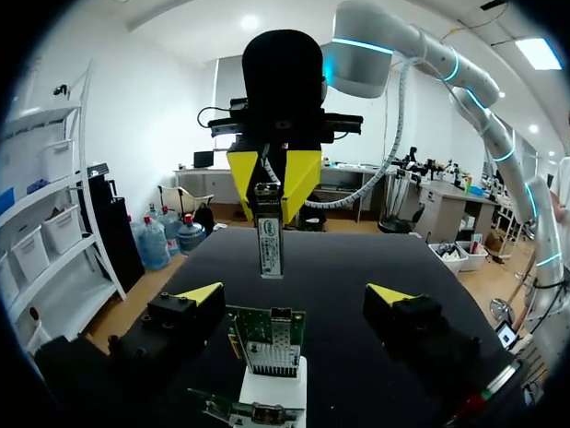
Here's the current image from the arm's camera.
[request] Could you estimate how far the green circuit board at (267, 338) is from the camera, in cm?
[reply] ~14.6 cm.
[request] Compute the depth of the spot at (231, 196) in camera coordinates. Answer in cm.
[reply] ~315.9 cm.
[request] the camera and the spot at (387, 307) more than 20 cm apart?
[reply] No.
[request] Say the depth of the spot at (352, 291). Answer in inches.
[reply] ~13.7 in.
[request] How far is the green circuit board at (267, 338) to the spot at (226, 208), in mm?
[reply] ~3158 mm.
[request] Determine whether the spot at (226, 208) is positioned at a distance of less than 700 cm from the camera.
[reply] Yes.
